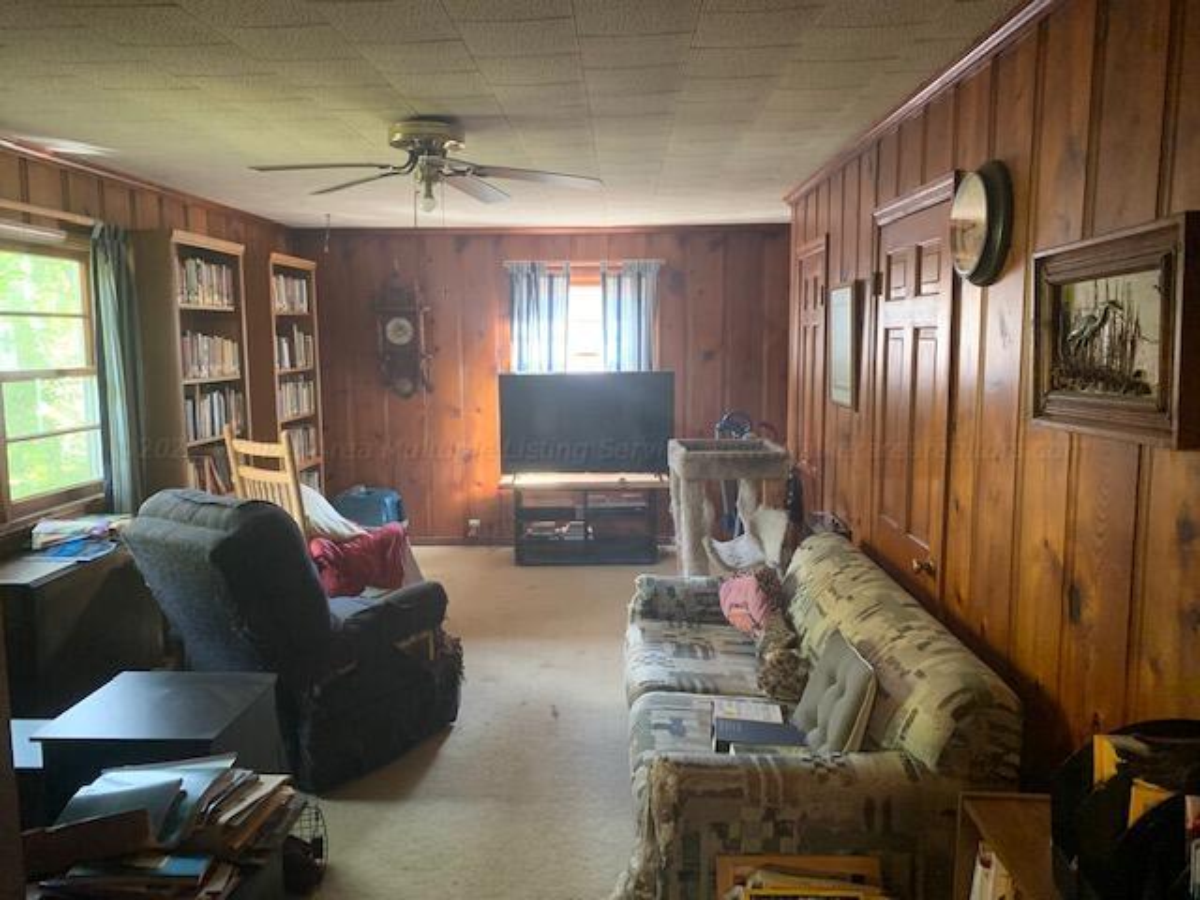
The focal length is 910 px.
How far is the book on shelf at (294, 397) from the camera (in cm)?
600.0
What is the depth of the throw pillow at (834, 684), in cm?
236.1
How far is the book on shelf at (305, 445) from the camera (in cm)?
610.5
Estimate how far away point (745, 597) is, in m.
3.412
